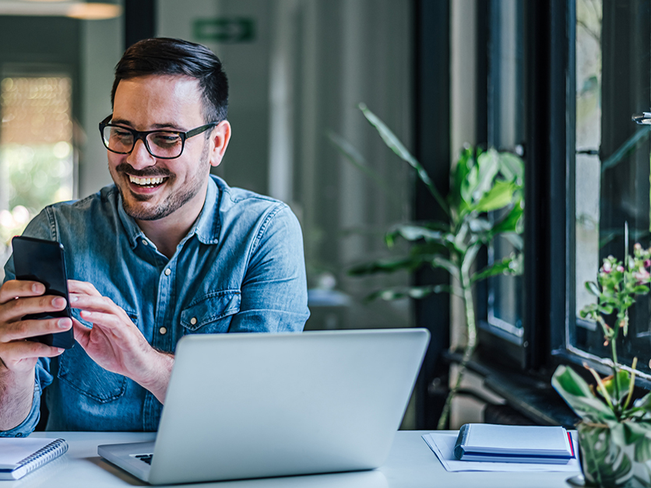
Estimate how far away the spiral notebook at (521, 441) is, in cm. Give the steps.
Edges: (456, 441), (573, 446)
Actual size ≈ 17.6 cm
Size in pixels = √((573 − 456)² + (446 − 441)²) = 117 px
Focal length ≈ 740 px
Distance from the camera = focal length × actual size ÷ size in pixels = 740 × 17.6 ÷ 117 = 111.3 cm
